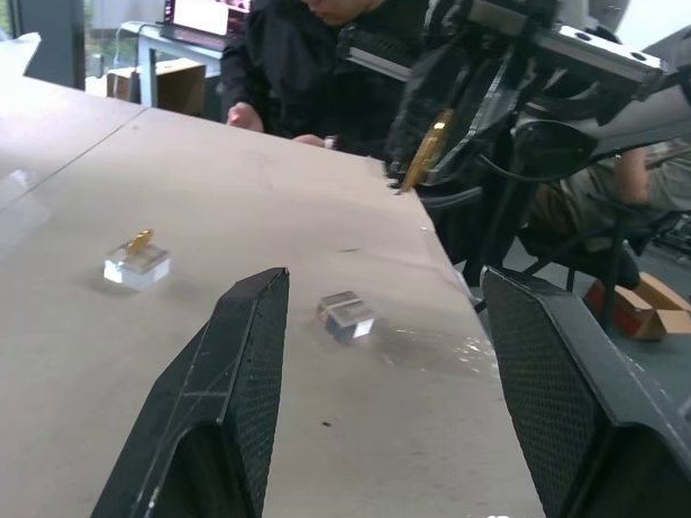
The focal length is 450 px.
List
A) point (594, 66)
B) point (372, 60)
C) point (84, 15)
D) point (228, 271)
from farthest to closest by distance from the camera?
1. point (84, 15)
2. point (228, 271)
3. point (372, 60)
4. point (594, 66)

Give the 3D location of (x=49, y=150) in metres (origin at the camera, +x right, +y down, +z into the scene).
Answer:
(-0.287, -0.106, 0.421)

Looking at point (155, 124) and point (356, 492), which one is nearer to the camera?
point (356, 492)

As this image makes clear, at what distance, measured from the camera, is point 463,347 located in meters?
0.33

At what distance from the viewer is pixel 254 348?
0.07 metres

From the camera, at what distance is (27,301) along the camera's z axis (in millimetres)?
252

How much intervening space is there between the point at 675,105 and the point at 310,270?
0.870ft

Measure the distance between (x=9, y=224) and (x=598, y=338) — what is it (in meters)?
0.37

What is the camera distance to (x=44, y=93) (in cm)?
53.2

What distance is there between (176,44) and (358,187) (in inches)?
38.68

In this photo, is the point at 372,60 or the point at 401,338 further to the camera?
the point at 401,338

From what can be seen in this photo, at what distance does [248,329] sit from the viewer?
70 mm

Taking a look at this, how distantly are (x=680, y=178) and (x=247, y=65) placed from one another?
1.17m

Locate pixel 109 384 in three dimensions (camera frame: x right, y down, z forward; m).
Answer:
(-0.119, 0.063, 0.220)

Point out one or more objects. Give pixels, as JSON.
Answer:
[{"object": "small clear holder", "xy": [137, 265]}]

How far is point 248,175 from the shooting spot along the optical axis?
1.629 ft

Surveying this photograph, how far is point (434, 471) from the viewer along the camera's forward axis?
0.23 meters

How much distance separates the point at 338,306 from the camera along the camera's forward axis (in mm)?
310
